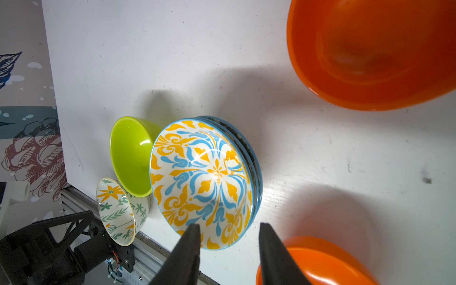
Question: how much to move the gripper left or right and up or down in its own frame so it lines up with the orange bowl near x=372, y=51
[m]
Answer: 0.121 m right, then 0.091 m up.

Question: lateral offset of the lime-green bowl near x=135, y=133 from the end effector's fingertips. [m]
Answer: 0.151 m left.

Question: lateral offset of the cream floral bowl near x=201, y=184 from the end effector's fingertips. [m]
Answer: 0.033 m left.

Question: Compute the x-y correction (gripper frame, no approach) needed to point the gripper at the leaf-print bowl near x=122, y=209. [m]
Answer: 0.215 m left, then 0.170 m down.

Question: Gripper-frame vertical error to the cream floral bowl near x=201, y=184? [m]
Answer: 0.044 m down.

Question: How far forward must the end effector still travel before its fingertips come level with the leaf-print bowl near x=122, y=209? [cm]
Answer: About 16.7 cm.

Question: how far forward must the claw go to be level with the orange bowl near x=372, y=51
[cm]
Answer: About 9.0 cm.

